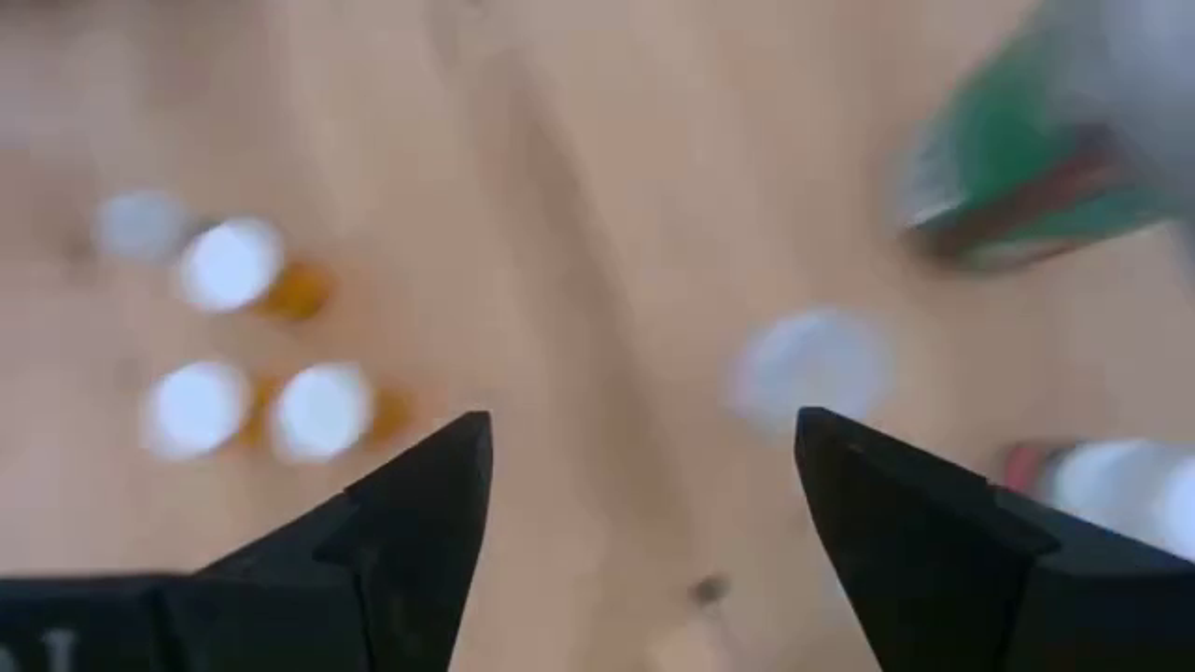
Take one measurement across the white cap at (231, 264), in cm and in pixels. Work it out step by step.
Physical size: about 3.6 cm
Edges: (211, 229), (253, 301)
Size in pixels = sqrt((253 - 211)^2 + (301 - 229)^2) = 83 px
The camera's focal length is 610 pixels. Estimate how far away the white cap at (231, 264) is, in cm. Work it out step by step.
Distance from the camera = focal length * physical size / size in pixels = 610 * 3.6 / 83 = 26.5 cm
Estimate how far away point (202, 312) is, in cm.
38.2
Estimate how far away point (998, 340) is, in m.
0.36
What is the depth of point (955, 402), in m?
0.35
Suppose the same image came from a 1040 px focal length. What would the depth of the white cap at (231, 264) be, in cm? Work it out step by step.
Distance from the camera = focal length * physical size / size in pixels = 1040 * 3.6 / 83 = 45.1 cm
